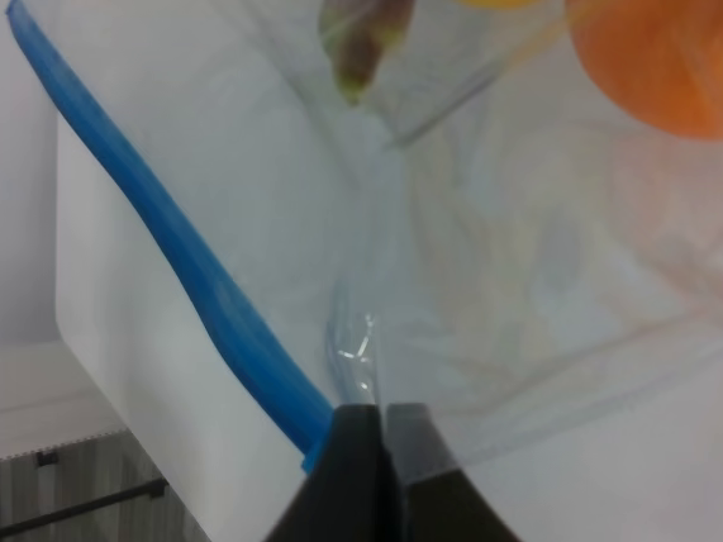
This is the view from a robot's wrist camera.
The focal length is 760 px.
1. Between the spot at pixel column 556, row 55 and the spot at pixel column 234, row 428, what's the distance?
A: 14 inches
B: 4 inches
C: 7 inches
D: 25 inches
A
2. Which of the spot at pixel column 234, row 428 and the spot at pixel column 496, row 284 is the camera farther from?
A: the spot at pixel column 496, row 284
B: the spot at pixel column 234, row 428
B
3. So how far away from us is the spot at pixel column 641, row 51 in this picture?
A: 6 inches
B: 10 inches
B
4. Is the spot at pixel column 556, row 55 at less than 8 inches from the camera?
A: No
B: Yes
A
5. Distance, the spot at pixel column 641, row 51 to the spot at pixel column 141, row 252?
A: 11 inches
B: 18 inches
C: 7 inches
B
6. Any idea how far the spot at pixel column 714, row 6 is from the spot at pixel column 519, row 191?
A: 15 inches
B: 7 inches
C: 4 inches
C
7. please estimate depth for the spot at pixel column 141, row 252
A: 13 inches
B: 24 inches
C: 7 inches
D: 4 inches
B
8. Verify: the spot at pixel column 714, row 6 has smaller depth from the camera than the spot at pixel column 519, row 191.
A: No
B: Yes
B
